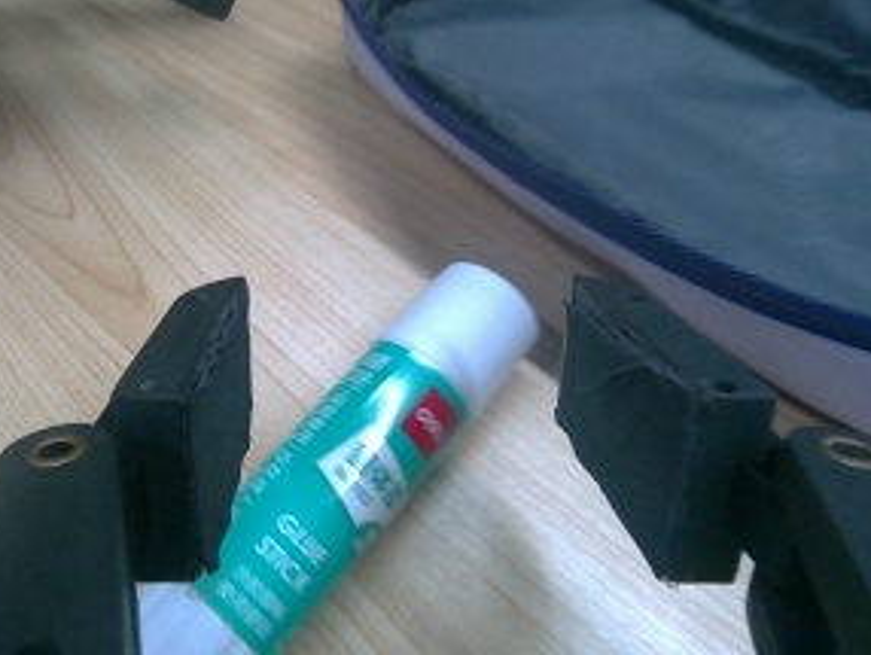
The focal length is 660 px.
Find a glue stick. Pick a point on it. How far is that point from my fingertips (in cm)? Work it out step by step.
Where the fingertips would meet: pixel (404, 339), depth ≈ 11.2 cm
Glue stick: pixel (318, 501), depth ≈ 11.4 cm
Forward = object depth - fingertip depth = 11.4 - 11.2 = 0.2 cm
Right of the fingertips ≈ -1.5 cm
Down from the fingertips ≈ 2.8 cm
Distance = √(forward² + right² + down²) = √(0.2² + (-1.5)² + 2.8²) = 3.2 cm
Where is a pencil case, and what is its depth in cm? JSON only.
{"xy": [711, 83], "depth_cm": 19.3}
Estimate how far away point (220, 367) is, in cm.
8.2
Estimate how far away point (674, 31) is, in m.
0.208
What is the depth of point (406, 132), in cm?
20.2
